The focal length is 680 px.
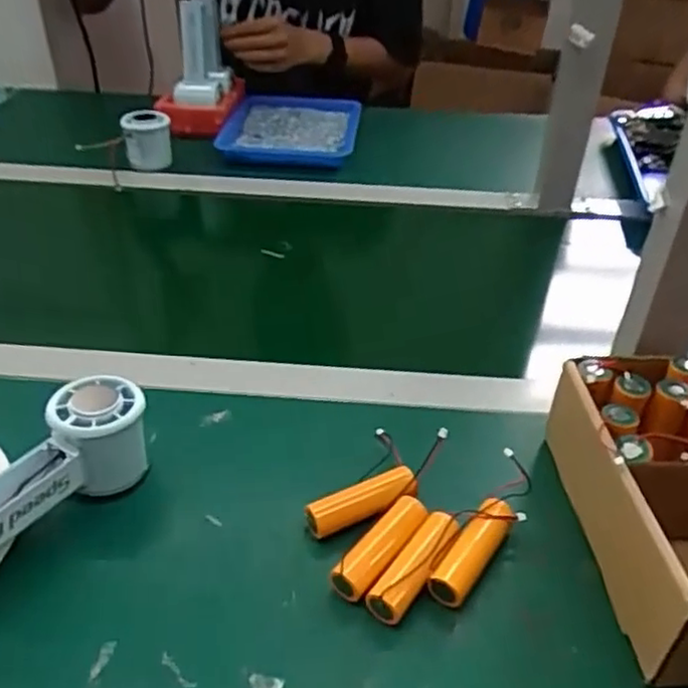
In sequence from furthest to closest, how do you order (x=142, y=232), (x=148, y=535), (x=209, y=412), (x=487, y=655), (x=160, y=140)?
(x=142, y=232), (x=160, y=140), (x=209, y=412), (x=148, y=535), (x=487, y=655)

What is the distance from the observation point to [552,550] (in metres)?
0.418

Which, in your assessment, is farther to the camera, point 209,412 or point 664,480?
point 209,412

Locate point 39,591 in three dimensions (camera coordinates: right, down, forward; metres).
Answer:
(-0.174, 0.142, 0.389)

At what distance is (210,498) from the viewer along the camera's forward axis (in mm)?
448

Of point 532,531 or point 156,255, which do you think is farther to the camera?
point 156,255

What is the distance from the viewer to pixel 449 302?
123.2 centimetres

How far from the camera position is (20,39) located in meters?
1.129

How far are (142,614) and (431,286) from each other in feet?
3.039

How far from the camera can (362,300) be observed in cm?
126.9

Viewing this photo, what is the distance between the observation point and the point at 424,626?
0.380 metres

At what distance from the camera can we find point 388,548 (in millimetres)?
400

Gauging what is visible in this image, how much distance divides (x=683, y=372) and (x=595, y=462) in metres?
0.107

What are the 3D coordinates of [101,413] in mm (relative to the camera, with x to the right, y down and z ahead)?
(-148, 43, 415)

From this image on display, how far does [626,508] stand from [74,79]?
3.680 feet

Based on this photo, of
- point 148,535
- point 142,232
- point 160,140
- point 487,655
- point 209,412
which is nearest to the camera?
point 487,655

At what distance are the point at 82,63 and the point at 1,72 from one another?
0.597 ft

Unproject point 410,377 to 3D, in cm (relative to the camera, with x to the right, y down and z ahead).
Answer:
(5.4, 2.7, 54.5)

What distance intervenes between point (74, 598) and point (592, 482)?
304 millimetres

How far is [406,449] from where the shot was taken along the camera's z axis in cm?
50.8

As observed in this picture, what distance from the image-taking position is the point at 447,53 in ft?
7.798

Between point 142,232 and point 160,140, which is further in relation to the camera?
point 142,232

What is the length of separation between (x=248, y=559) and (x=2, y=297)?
0.952 metres
